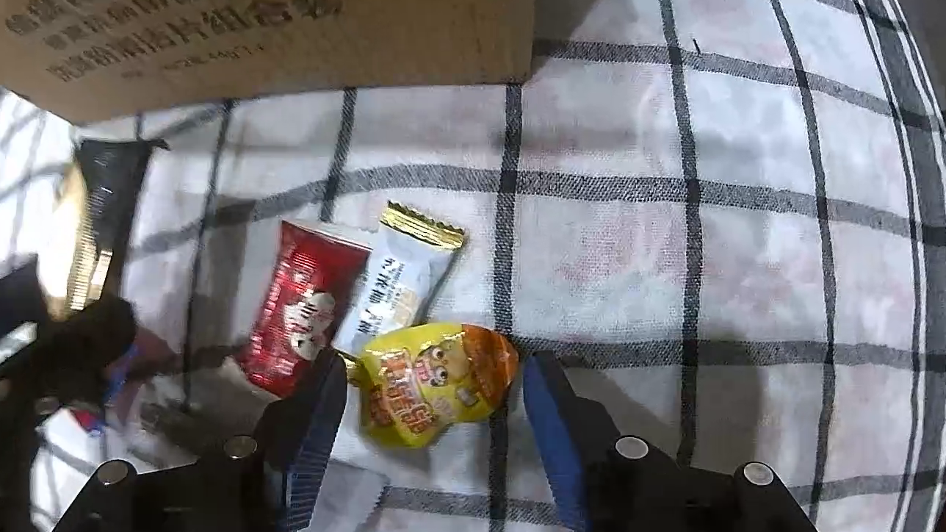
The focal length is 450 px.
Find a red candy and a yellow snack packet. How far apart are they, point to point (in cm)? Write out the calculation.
Red candy: pixel (316, 271), depth ≈ 13.3 cm
Yellow snack packet: pixel (430, 377), depth ≈ 11.8 cm
Offset across the image ≈ 4.4 cm
Depth offset = 13.3 - 11.8 = 1.5 cm
Total distance = √(offset across the image² + depth offset²) = √(4.4² + 1.5²) = 4.6 cm
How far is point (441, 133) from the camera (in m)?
0.15
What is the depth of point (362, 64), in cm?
13.9
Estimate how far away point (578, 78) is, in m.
0.15
